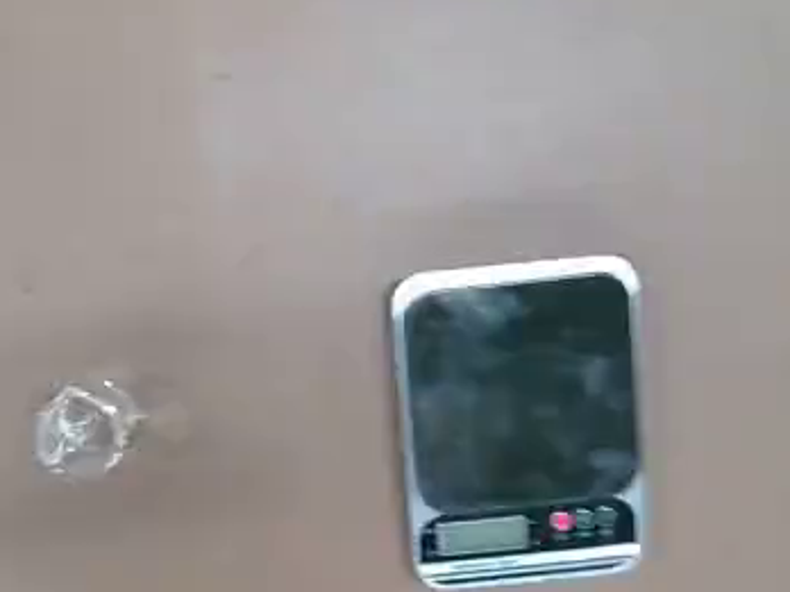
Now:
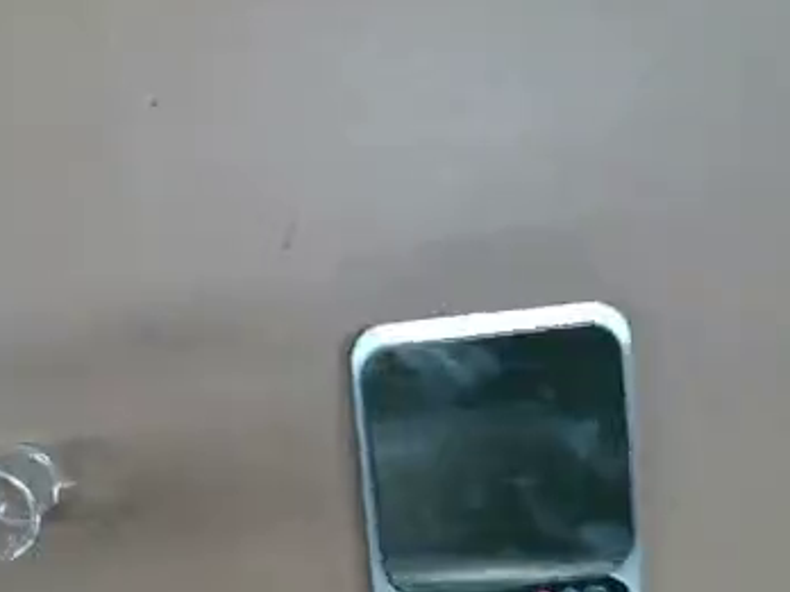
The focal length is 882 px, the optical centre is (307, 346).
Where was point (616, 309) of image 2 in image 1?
[629, 263]
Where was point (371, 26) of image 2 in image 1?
[414, 11]
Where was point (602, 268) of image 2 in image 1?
[617, 230]
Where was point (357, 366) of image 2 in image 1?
[398, 308]
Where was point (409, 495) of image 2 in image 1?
[443, 424]
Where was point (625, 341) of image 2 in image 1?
[634, 293]
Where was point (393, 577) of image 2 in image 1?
[428, 496]
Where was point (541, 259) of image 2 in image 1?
[560, 218]
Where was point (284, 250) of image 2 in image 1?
[336, 208]
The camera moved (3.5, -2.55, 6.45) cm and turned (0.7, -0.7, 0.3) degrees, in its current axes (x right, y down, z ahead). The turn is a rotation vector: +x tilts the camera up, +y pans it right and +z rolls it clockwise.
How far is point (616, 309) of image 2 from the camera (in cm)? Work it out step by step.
Same point in image 1: (629, 263)
Lens distortion: small
Without the rotation = (629, 263) rotated by (-0.7, 0.7, -0.3) degrees = (640, 272)
Disparity in y = 272 - 309 = -37 px
Pixels from centre = 272 - 346 = -74 px
Depth = (focal length * move down - pixels from centre * move ahead) / disparity = (882 * (-2.55) - (-74) * 6.45) / (-37) = (-2249.1 - (-477.3)) / (-37) = -1771.8 / (-37) = 47.9 cm
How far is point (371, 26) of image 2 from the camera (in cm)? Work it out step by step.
Same point in image 1: (414, 11)
Lens distortion: small
Without the rotation = (414, 11) rotated by (-0.7, 0.7, -0.3) degrees = (423, 22)
Disparity in x = 423 - 371 = 52 px
Pixels from centre = 423 - 307 = 116 px
Depth = (focal length * move right - pixels from centre * move ahead) / disparity = (882 * 3.5 - 116 * 6.45) / 52 = (3087 - 748.2) / 52 = 2338.8 / 52 = 45.0 cm
